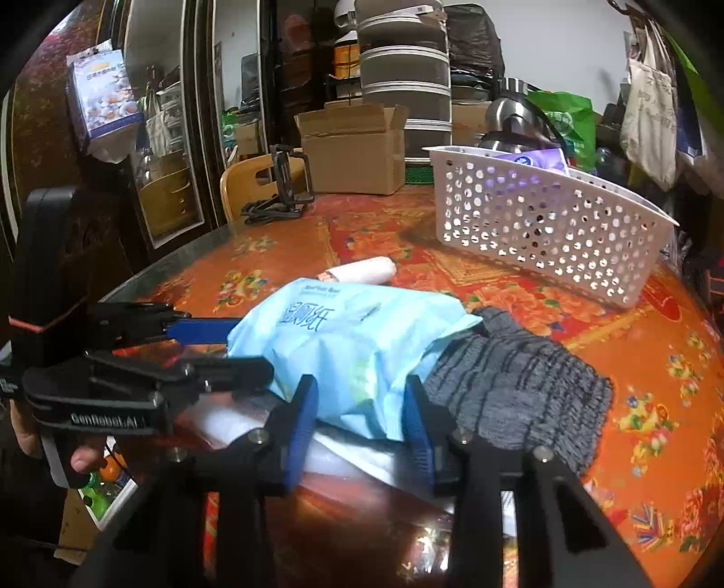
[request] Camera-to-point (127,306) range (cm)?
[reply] 14.9 centimeters.
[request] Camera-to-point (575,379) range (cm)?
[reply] 10.2 centimeters.
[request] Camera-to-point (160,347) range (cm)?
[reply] 21.4 centimeters.
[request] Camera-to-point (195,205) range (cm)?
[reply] 75.7 centimeters.
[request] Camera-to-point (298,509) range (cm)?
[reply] 11.3 centimeters.
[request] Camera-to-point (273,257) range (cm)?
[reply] 34.2 centimeters.
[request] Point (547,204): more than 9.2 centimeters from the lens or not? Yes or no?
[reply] Yes.
